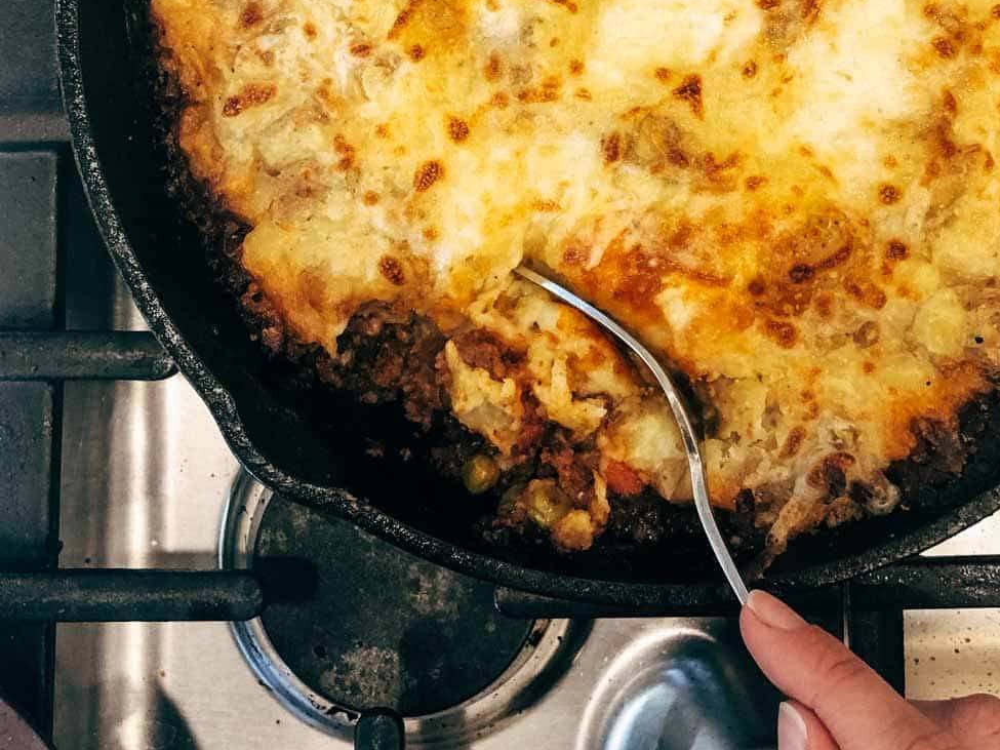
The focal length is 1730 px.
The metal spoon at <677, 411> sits 39.4 centimeters from the camera.
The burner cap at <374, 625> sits 46.1 centimeters from the camera.
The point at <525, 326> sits 40.1 centimeters from the camera.
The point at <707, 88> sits 39.9 centimeters from the camera.
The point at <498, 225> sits 39.4 centimeters from the camera.
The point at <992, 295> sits 40.0 centimeters from the camera.
